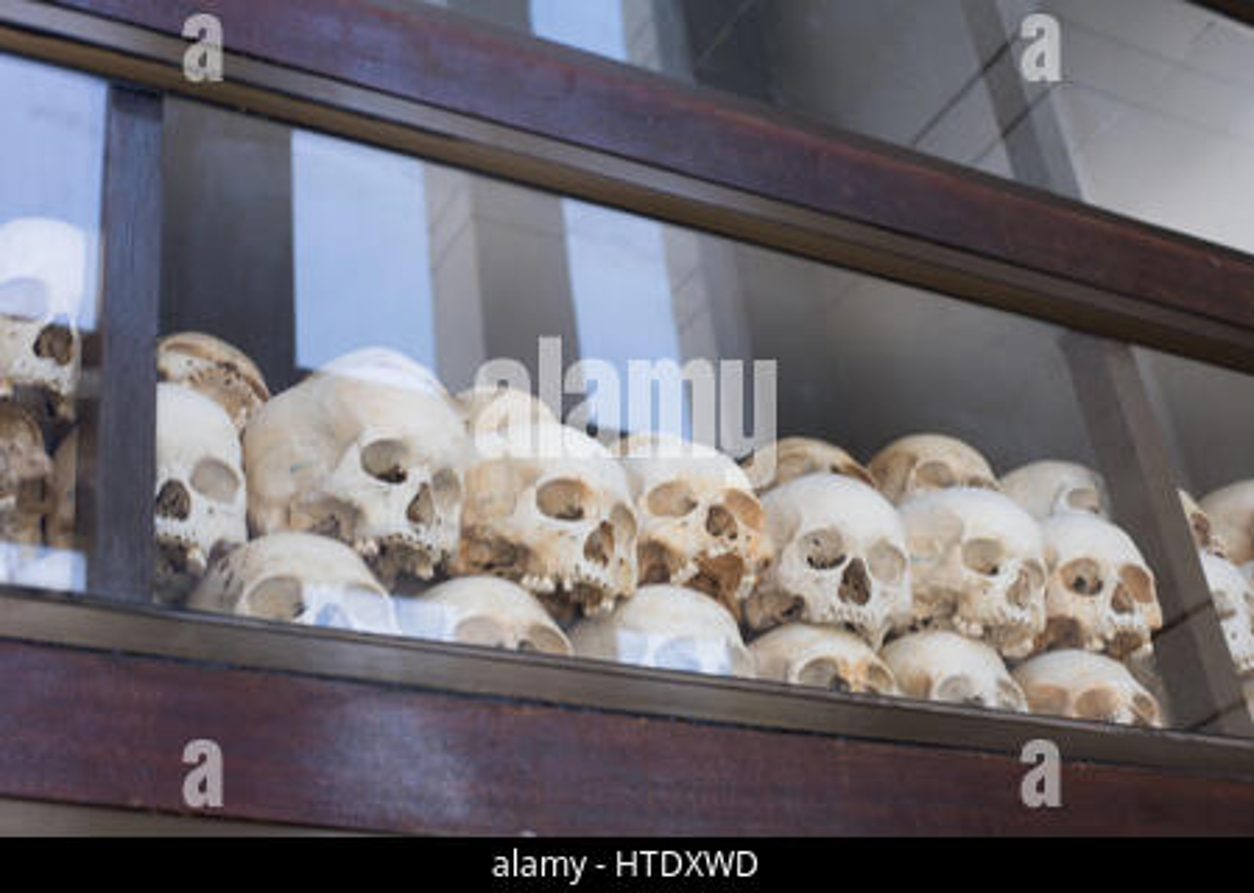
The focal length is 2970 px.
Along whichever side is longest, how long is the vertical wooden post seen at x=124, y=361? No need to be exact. 0.3m
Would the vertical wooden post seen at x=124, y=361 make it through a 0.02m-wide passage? No
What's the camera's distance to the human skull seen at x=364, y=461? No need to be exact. 2.2m
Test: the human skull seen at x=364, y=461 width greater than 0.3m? No
